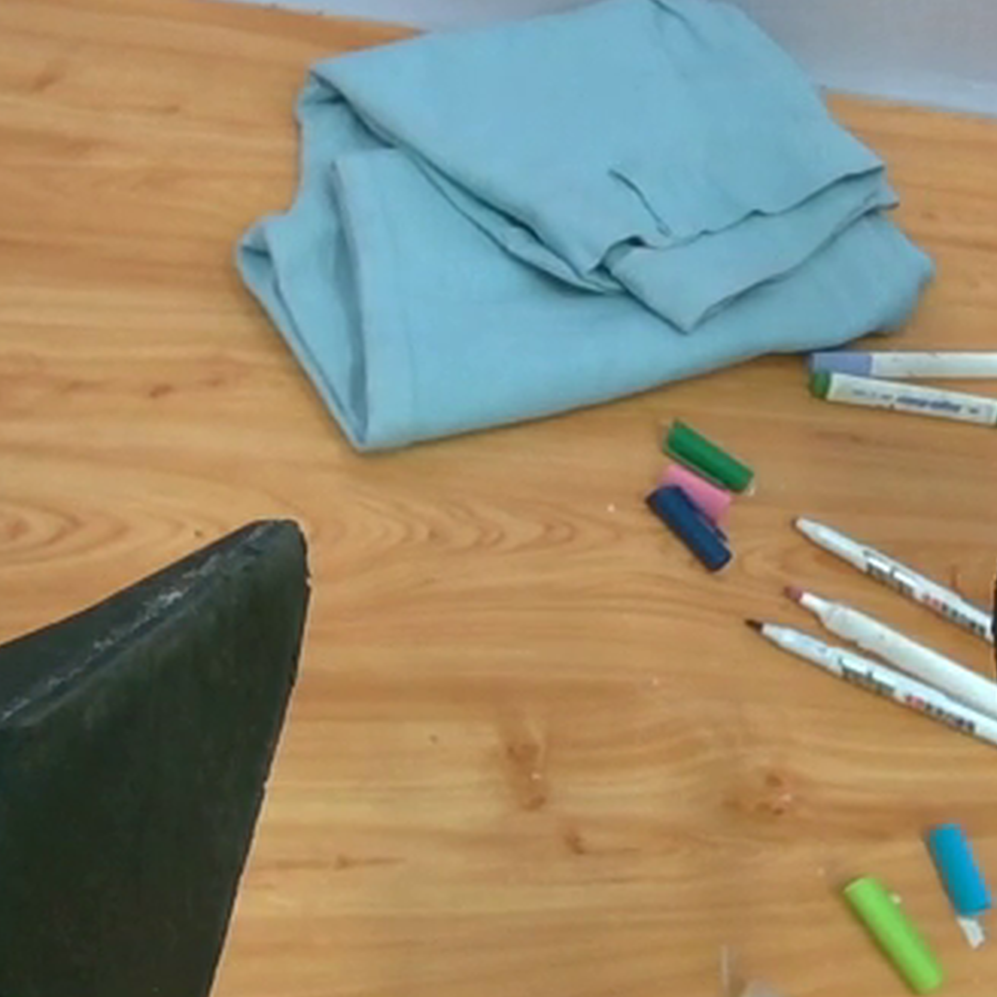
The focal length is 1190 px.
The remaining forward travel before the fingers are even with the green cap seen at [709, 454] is 0.233 m.
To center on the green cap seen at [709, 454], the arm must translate right.
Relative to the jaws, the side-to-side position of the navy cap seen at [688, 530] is 0.012 m right.
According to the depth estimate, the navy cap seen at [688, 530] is 0.486 m from the camera.
